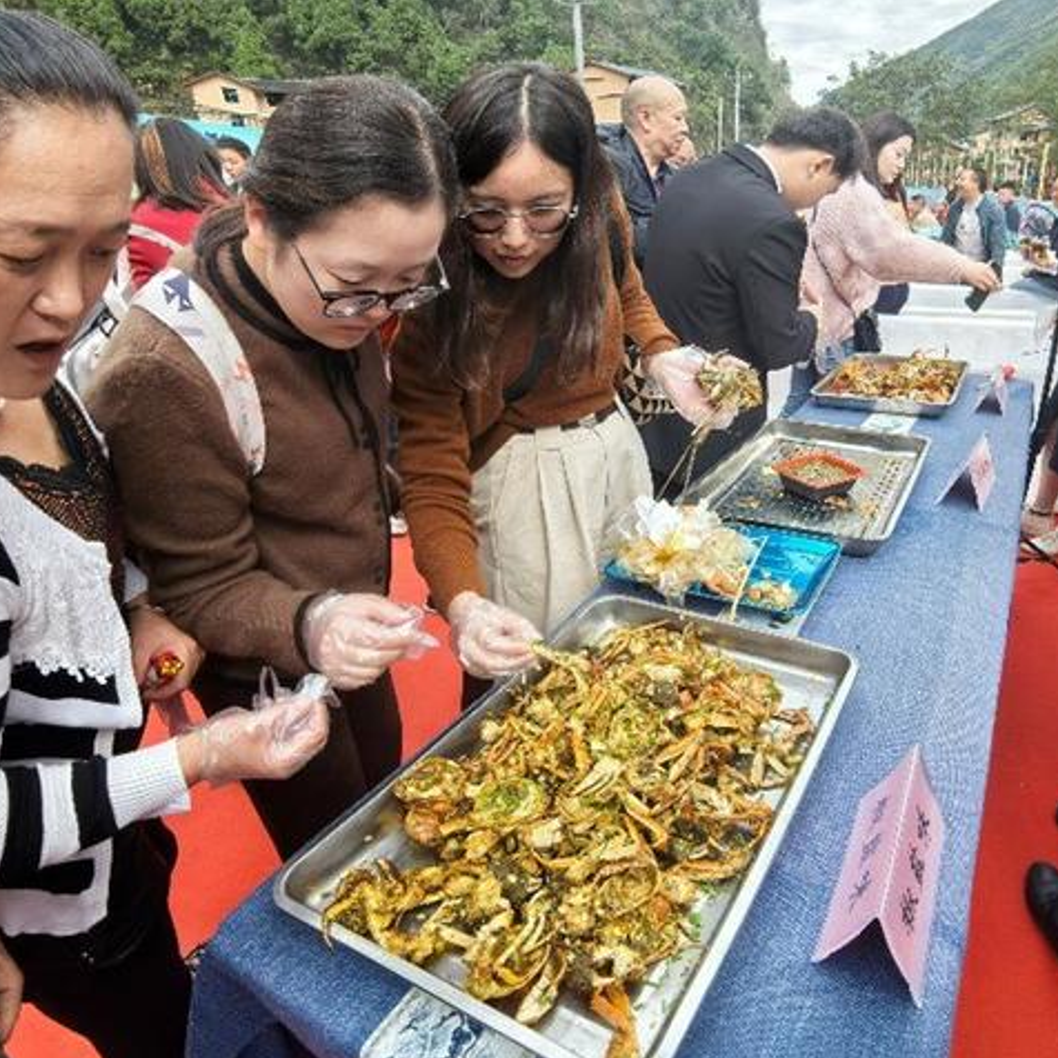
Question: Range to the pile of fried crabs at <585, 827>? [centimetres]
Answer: 90.6 cm

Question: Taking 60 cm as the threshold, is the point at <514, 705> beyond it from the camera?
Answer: Yes

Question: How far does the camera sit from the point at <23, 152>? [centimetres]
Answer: 68.7 cm

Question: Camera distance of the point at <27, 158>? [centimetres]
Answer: 68.8 cm

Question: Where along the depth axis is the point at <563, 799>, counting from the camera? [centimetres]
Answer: 94.1 cm

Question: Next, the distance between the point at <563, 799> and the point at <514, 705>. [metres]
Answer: 0.164 m

